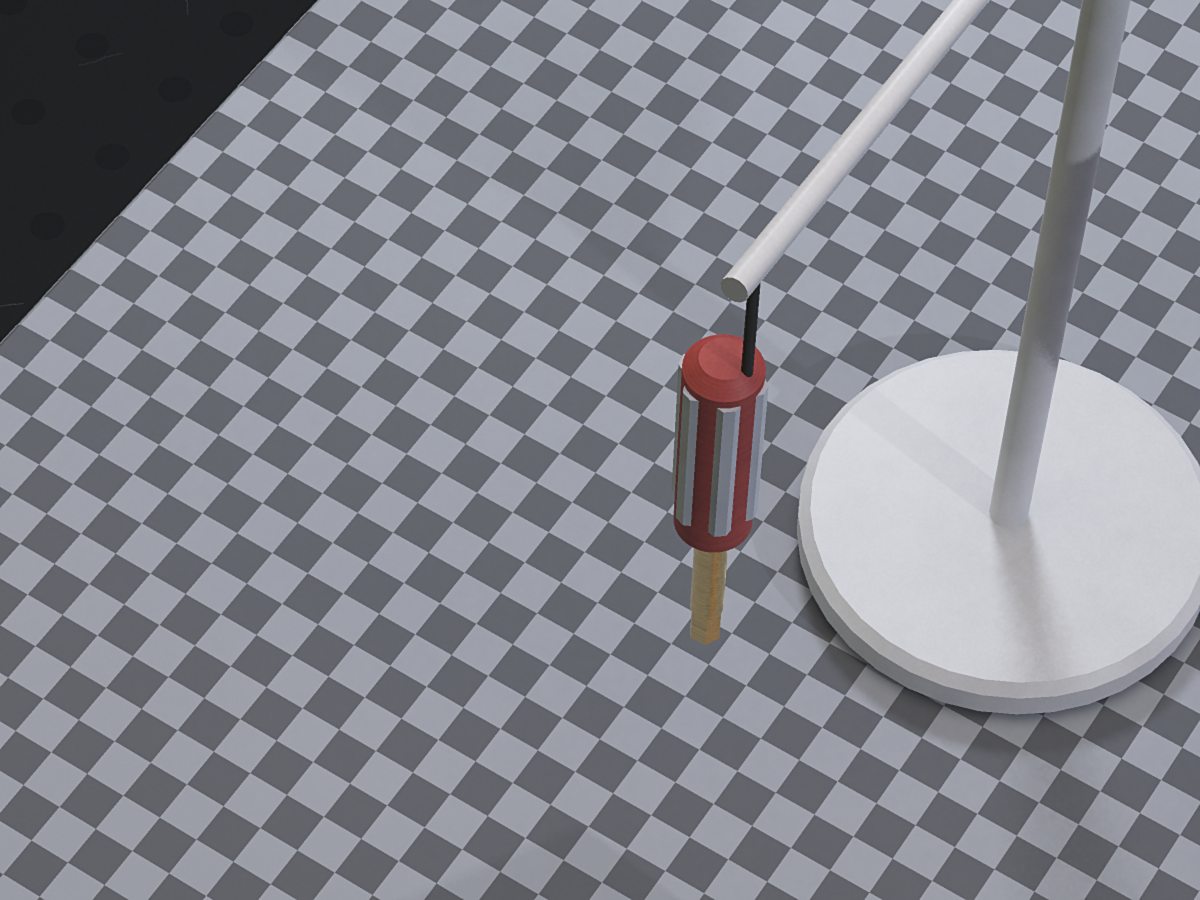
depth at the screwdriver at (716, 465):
27.6in
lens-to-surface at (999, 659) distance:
37.9in
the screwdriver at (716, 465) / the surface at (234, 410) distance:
13.4in
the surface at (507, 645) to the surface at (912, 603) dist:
4.2in
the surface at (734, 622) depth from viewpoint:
38.7in
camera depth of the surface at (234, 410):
40.2in
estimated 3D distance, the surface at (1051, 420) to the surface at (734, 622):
4.1in
